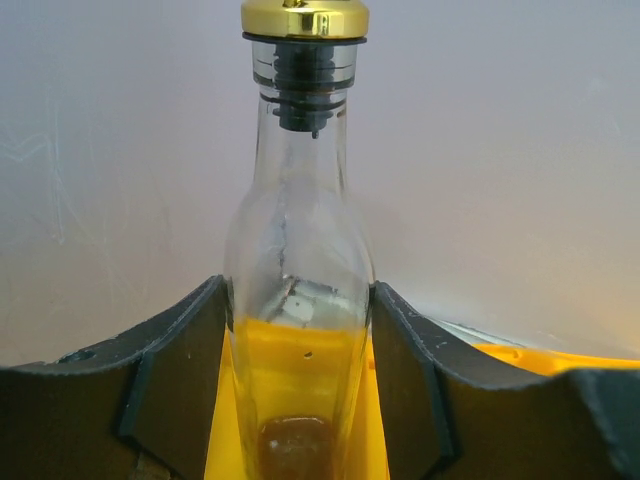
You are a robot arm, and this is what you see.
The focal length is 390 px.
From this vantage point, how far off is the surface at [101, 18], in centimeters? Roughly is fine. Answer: 13 centimeters or so.
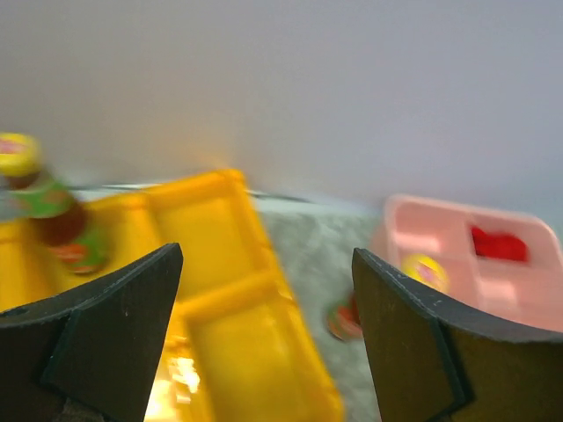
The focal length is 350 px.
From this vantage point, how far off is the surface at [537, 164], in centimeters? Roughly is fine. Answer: 43 centimeters or so.
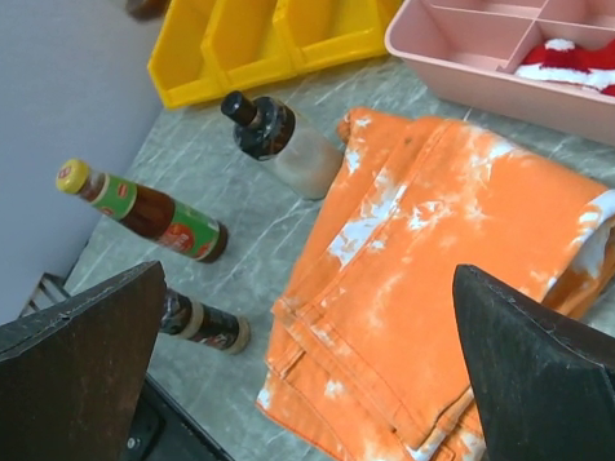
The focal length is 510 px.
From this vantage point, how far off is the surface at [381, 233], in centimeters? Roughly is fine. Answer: 43 centimeters or so.
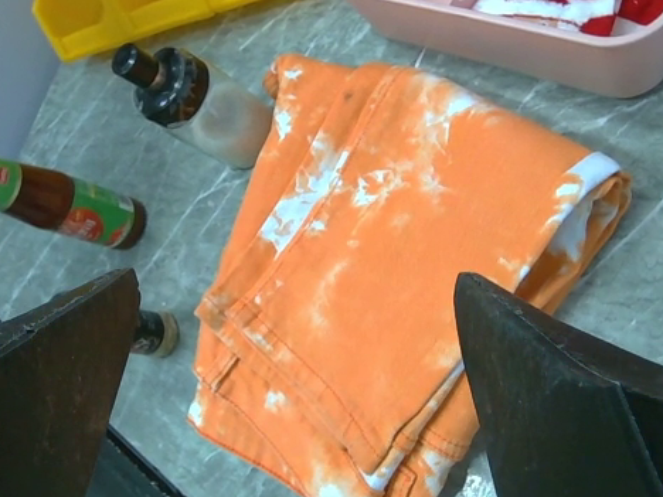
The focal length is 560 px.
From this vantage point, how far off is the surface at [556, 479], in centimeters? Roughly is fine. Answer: 9 centimeters or so.
